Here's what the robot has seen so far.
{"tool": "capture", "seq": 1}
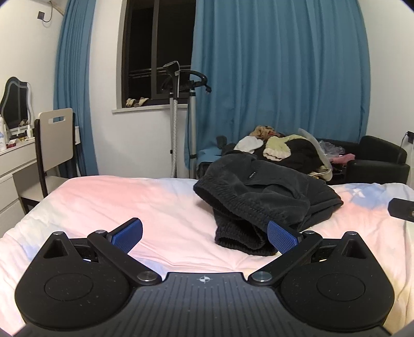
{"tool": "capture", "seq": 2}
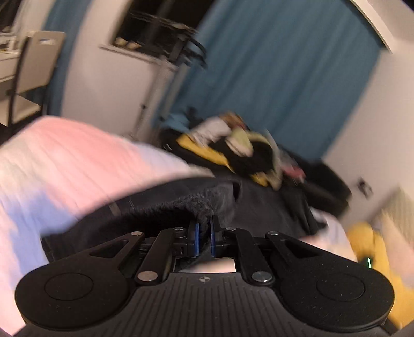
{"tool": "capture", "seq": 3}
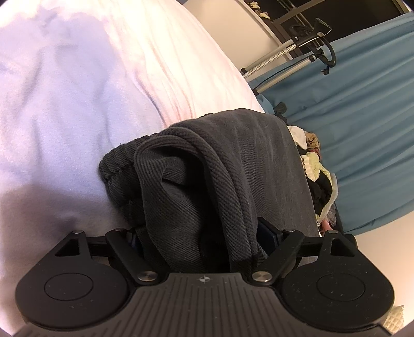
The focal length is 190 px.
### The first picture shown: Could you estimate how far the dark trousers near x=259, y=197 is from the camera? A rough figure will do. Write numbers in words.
Four hundred two millimetres

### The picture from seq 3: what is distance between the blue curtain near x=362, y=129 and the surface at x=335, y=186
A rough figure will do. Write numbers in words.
Five hundred twenty millimetres

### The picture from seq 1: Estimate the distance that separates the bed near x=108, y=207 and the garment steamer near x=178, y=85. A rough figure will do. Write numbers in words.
Nine hundred thirty-six millimetres

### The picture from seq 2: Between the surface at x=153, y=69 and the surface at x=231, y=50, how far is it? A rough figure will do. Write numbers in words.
Six hundred forty millimetres

